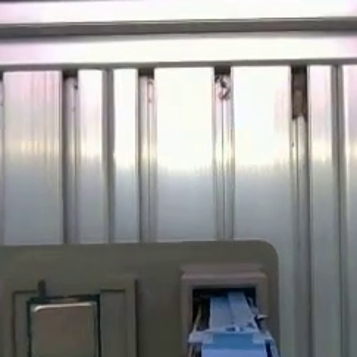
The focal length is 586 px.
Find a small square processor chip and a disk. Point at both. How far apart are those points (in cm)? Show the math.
Small square processor chip: at (61, 334), depth ≈ 28.4 cm
Disk: at (237, 356), depth ≈ 14.5 cm
Difference across the image ≈ 8.1 cm
Depth difference = 28.4 - 14.5 = 13.9 cm
Total distance = sqrt(difference across the image^2 + depth difference^2) = sqrt(8.1^2 + 13.9^2) = 16.1 cm
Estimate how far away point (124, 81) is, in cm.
30.6
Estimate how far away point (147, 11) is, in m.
0.305
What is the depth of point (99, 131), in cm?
30.6
